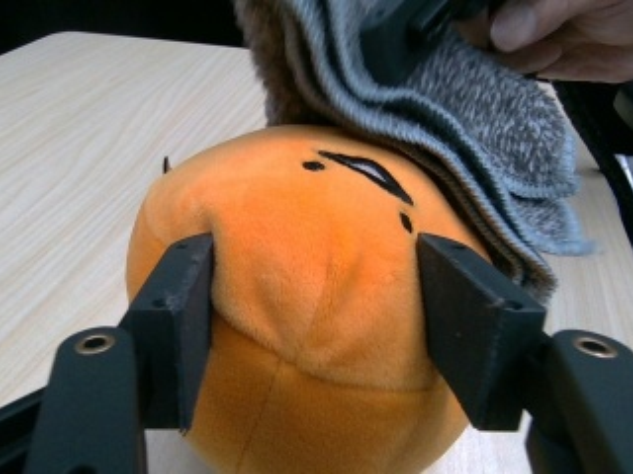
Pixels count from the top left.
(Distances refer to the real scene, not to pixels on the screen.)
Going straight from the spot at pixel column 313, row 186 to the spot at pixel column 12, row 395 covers 160mm.
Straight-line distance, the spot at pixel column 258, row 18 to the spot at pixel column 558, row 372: 107mm.
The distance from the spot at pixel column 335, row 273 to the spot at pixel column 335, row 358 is 16mm.
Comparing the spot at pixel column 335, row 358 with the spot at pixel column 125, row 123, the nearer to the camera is the spot at pixel column 335, row 358.
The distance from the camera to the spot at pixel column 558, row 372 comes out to 65mm.
